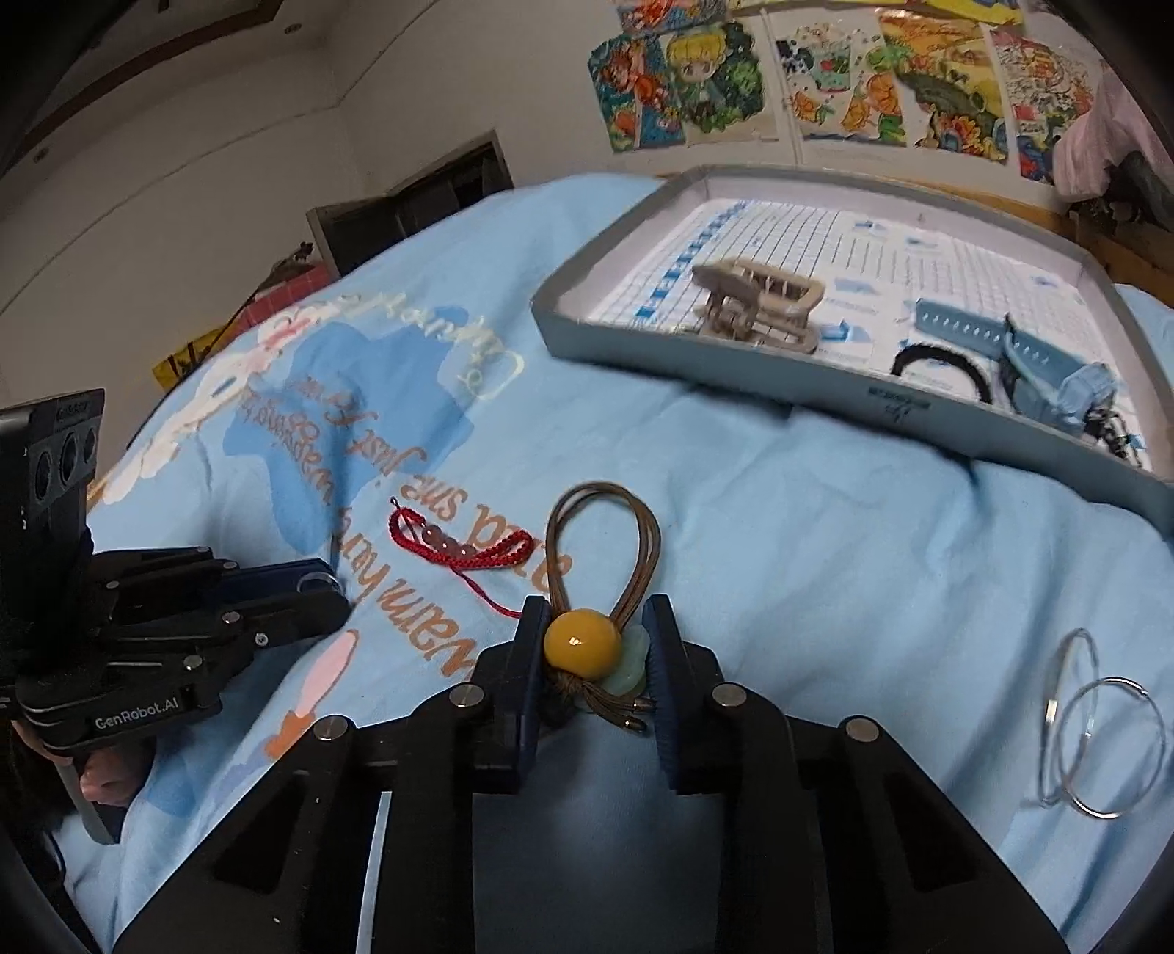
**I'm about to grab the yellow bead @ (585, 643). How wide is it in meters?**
0.017 m.

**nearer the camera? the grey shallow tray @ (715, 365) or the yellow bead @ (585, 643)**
The yellow bead.

